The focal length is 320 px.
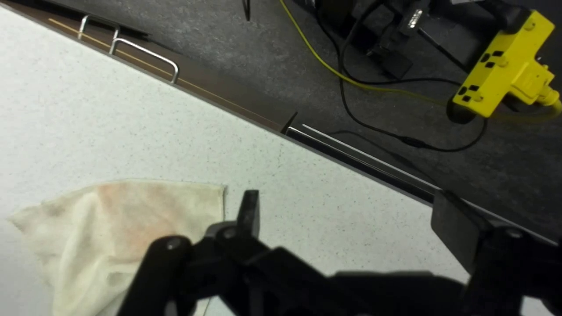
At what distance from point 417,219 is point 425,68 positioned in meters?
1.060

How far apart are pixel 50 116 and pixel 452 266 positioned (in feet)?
1.807

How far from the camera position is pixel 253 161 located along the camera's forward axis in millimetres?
407

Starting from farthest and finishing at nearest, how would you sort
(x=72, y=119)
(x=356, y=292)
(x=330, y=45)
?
(x=330, y=45), (x=72, y=119), (x=356, y=292)

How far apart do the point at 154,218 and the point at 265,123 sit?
25.9 cm

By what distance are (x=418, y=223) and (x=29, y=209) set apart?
0.522 meters

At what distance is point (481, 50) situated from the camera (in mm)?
385

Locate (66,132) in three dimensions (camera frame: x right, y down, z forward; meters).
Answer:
(-0.286, -0.035, 0.428)

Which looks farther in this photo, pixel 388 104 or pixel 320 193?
pixel 388 104

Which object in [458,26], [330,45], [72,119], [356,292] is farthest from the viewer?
[330,45]

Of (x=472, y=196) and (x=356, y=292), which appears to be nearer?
(x=356, y=292)

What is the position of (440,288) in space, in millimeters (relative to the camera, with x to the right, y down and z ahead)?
(44, 36, 91)

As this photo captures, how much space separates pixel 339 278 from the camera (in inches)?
3.75

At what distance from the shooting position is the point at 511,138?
131.0cm

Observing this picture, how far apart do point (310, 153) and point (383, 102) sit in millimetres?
1040

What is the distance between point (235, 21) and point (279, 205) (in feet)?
3.831

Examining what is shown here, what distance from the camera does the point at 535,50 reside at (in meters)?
0.340

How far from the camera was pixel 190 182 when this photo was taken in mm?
421

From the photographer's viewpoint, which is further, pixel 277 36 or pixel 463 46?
pixel 277 36

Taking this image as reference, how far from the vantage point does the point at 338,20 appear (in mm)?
1081

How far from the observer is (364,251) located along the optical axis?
413 mm

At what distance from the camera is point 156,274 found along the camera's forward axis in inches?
3.71

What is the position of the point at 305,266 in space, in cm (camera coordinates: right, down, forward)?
(0.7, 3.1, 9.2)
